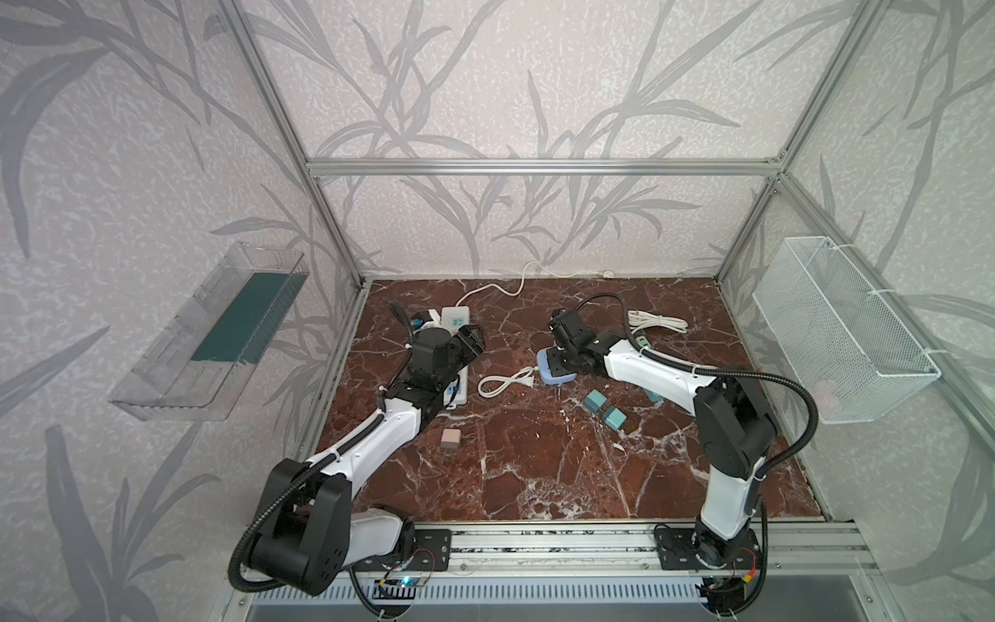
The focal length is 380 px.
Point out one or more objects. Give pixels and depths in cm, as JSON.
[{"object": "white wire mesh basket", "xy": [843, 365], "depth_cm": 79.0}, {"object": "white power strip cable", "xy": [607, 274], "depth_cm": 125.9}]
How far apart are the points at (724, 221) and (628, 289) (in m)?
0.339
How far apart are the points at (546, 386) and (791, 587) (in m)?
0.615
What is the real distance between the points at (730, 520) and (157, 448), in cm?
91.7
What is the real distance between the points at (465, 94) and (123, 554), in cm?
100.0
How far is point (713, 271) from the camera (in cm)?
128.6
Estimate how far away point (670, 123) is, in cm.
91.6
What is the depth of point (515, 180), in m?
1.029
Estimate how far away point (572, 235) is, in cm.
117.8
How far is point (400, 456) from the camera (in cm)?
88.5
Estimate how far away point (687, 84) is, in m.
0.848
